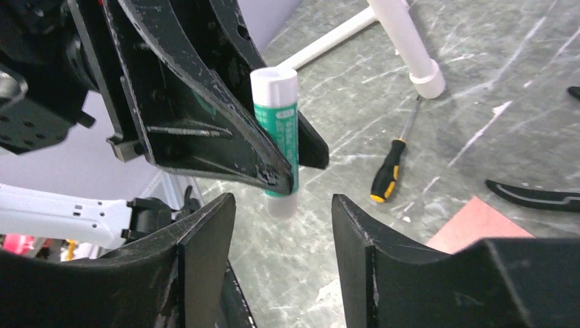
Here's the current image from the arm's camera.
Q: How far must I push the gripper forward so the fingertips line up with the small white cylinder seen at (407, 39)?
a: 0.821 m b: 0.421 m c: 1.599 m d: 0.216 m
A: d
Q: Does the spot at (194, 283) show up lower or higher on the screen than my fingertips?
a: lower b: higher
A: a
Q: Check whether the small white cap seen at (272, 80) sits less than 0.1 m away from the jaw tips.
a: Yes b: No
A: a
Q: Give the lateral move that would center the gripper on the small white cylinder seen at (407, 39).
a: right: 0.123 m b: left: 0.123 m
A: a
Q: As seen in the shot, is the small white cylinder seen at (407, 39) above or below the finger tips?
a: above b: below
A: a
